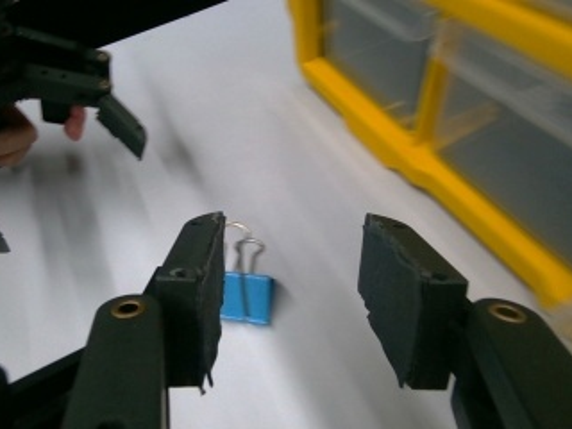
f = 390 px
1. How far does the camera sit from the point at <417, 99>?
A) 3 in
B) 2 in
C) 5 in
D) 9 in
D)
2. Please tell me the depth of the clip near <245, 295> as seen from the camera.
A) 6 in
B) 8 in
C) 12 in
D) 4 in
B)
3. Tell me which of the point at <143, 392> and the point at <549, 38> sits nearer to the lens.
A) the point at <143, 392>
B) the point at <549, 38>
A)
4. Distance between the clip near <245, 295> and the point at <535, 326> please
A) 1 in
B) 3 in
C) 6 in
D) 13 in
C)
